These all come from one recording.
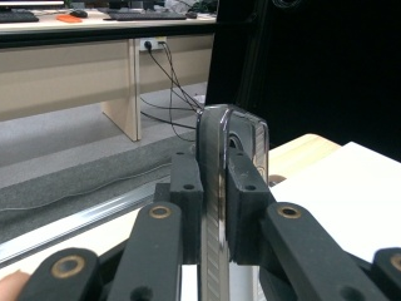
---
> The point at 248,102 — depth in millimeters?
1504 millimetres
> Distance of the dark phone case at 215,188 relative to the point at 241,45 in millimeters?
1432 millimetres
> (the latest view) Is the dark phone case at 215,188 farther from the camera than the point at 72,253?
Yes
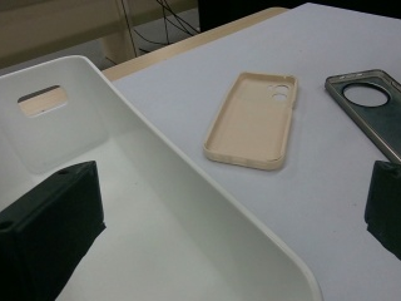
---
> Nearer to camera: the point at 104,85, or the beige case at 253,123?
The point at 104,85
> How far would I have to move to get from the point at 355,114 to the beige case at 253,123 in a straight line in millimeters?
113 millimetres
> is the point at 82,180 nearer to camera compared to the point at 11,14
Yes
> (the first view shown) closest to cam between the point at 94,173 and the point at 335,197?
The point at 335,197
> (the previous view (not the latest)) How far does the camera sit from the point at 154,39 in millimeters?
1500 millimetres
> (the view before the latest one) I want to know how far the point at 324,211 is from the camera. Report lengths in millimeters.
447 millimetres
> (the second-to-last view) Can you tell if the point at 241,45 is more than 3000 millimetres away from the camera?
No
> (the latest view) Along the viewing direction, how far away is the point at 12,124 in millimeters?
248 millimetres
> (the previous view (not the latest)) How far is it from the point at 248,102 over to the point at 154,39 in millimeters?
627 millimetres
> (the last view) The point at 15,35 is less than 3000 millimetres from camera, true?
Yes
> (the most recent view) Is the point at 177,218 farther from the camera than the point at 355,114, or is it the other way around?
The point at 355,114
